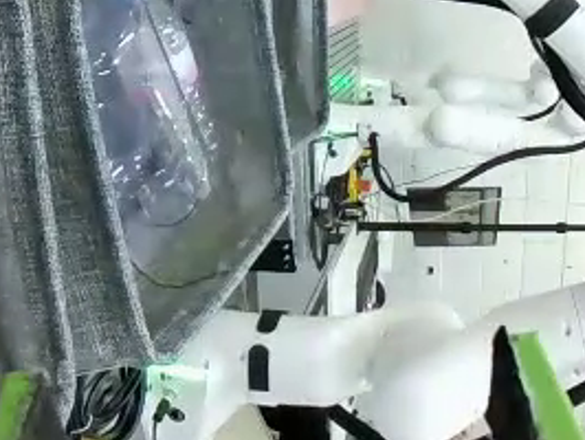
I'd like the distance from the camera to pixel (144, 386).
Roughly 90.0 cm.
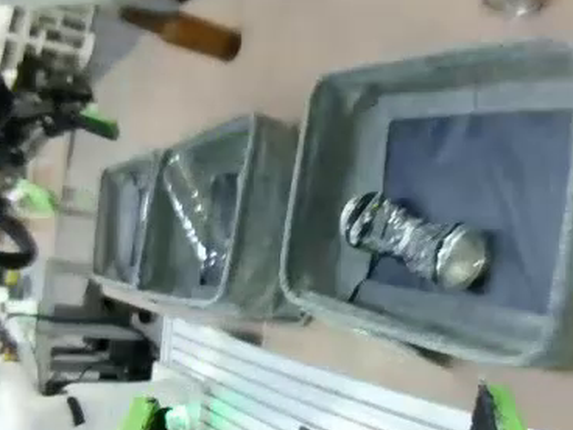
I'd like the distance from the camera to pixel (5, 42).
Roughly 489.2 cm.
